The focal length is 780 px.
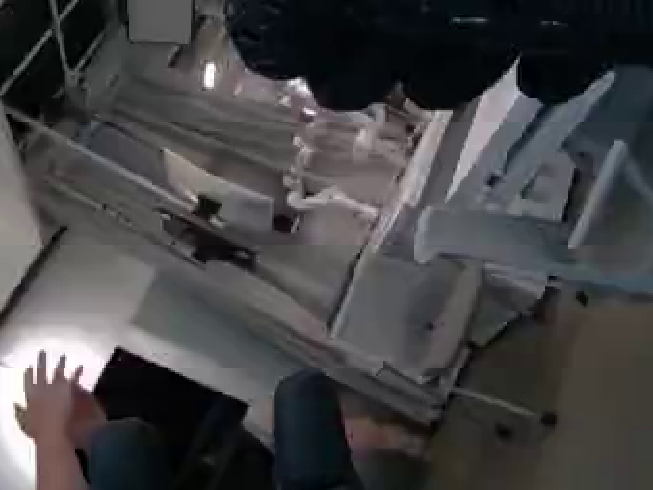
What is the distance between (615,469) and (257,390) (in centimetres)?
262.7

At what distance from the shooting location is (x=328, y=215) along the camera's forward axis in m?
4.629

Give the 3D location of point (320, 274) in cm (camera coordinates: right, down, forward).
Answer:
(-3.0, 16.7, 450.3)

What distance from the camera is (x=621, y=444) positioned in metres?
2.120

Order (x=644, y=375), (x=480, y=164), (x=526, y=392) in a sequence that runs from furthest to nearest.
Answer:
(x=526, y=392) > (x=644, y=375) > (x=480, y=164)

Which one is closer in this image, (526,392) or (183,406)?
(526,392)

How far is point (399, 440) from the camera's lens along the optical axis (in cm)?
413.7

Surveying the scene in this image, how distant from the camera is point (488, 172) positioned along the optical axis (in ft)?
5.547

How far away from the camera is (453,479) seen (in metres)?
3.514

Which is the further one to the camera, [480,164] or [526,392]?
[526,392]

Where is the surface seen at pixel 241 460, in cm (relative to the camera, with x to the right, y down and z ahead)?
(-28.4, 72.0, 269.1)

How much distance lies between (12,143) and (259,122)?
1736mm

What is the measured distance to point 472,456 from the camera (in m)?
3.378

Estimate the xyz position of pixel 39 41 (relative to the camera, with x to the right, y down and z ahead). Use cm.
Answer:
(-148.3, -105.2, 396.9)

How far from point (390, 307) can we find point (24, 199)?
1960 millimetres

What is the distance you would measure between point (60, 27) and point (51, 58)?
0.192 meters

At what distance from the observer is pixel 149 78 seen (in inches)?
190.07

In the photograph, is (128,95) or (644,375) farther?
(128,95)

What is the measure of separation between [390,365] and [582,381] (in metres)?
0.762

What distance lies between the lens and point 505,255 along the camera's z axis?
143.7 cm

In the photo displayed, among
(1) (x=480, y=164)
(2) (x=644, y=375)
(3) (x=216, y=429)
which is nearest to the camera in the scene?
(1) (x=480, y=164)

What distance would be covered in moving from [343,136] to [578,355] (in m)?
1.886

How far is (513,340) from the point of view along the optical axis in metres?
3.508
